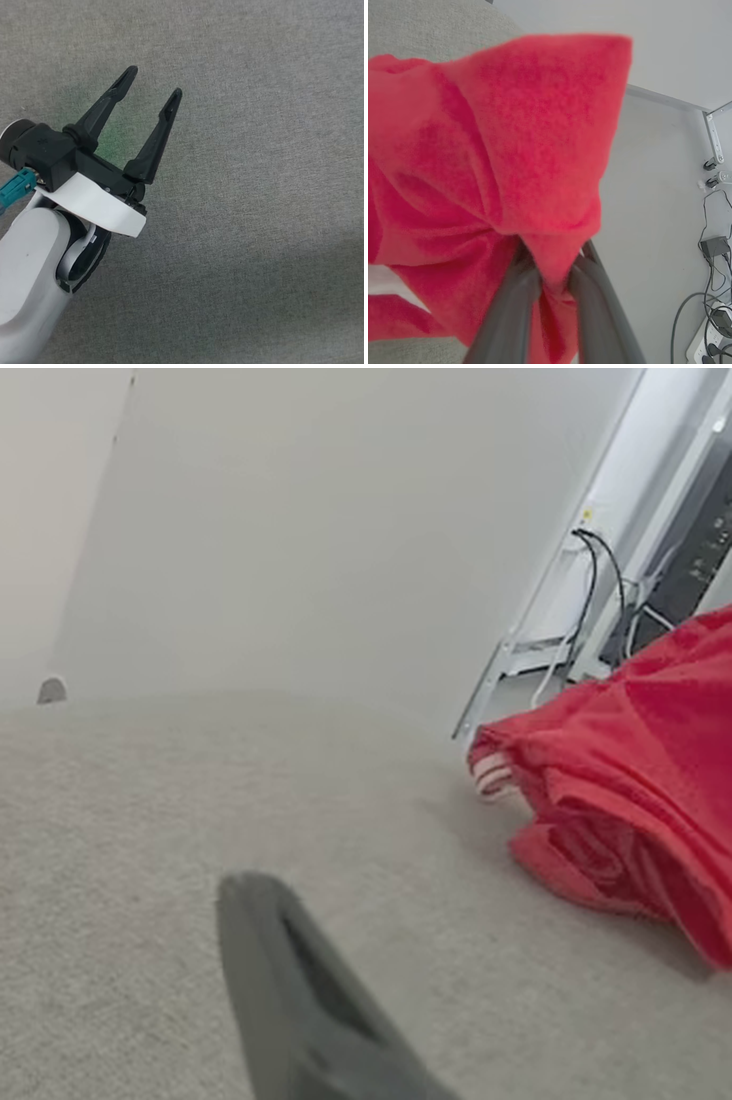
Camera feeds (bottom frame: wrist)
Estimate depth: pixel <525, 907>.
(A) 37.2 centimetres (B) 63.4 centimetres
A

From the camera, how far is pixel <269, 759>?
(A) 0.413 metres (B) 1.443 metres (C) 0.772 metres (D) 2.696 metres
A

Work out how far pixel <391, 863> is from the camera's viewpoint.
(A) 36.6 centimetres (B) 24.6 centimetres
A

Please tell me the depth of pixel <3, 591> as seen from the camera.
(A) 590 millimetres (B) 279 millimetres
A

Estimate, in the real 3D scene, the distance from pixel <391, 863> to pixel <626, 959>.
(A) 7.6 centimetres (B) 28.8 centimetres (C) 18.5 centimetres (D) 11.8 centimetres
A

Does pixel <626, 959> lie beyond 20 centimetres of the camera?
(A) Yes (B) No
A

